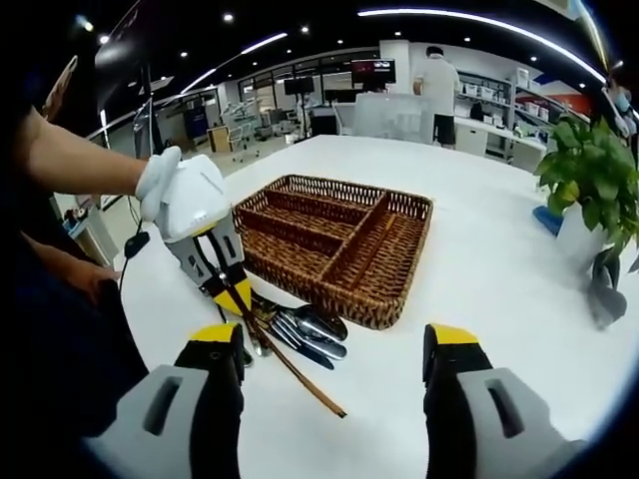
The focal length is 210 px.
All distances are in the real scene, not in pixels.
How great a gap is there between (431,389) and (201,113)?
23.383ft

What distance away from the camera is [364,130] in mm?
1117

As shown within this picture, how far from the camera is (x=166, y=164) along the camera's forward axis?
0.116 meters

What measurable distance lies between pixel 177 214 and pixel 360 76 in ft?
10.773

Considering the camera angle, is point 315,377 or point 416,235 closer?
point 315,377

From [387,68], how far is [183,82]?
18.040 feet

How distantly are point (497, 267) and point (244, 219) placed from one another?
497 mm

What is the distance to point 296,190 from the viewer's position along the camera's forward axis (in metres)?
0.520

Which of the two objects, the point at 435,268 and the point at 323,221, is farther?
the point at 323,221

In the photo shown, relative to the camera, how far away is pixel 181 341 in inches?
8.42

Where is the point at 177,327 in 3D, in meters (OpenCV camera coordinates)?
(-0.233, 0.144, 0.232)

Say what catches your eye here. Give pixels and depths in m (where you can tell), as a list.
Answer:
- tray [402,206]: 0.401 m
- potted plant [589,170]
- brown utensil [300,377]: 0.189 m
- round white table [499,259]: 0.299 m

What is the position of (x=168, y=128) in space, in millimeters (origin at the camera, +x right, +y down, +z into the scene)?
(-4624, -2968, 4092)

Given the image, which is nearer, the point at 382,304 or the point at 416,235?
the point at 382,304

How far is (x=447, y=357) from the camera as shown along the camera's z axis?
71mm

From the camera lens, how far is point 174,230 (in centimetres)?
13.0

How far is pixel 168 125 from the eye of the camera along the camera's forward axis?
4063 millimetres

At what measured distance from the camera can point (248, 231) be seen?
40.7 centimetres
